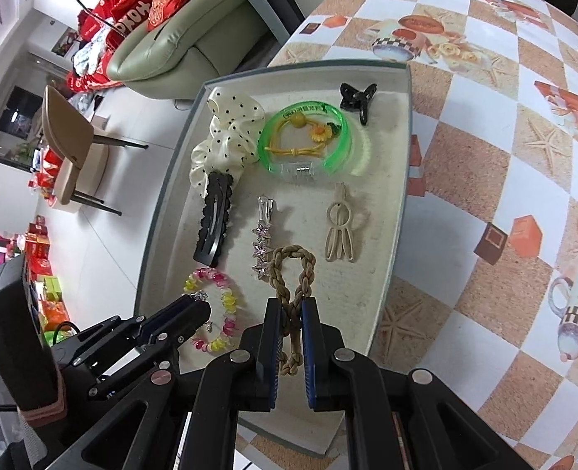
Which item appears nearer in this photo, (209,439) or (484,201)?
(209,439)

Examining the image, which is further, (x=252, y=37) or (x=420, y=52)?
(x=252, y=37)

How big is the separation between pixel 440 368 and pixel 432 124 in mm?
181

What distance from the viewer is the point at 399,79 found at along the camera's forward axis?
16.4 centimetres

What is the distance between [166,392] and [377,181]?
0.17 meters

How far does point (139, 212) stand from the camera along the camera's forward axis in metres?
1.23

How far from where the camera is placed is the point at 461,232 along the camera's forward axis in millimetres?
146

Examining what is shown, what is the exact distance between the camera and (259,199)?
196 mm

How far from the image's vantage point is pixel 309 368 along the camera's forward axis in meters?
0.07

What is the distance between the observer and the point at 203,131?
0.25 metres

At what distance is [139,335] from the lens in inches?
5.85

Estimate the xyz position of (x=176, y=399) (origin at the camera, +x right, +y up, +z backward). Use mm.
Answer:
(-34, -48, -59)

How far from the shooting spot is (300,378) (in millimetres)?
169

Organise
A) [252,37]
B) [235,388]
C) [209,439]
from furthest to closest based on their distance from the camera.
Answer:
[252,37] > [235,388] > [209,439]

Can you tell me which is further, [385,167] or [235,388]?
[385,167]

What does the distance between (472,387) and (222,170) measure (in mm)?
255

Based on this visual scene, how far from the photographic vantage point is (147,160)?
51.03 inches

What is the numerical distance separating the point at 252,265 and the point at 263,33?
1.21 metres

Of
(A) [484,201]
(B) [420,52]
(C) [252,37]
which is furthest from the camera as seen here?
(C) [252,37]

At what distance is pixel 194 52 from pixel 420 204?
885 millimetres

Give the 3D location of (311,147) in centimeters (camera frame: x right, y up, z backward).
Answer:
(1.7, 6.7, -18.7)

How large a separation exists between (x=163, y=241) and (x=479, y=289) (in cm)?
27.3

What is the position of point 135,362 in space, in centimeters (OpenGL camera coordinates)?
(-9.1, -7.4, -11.7)
